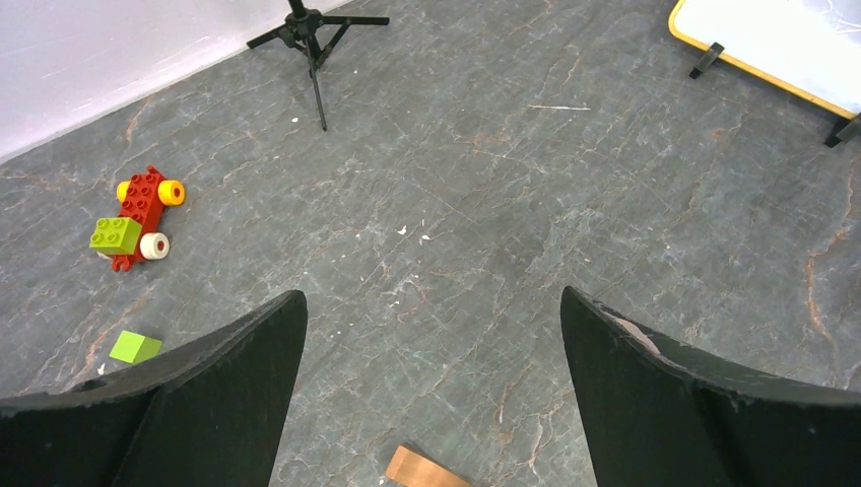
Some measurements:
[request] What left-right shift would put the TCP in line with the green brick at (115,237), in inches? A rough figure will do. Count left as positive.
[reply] 12
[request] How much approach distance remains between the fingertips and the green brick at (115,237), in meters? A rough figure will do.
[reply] 0.19
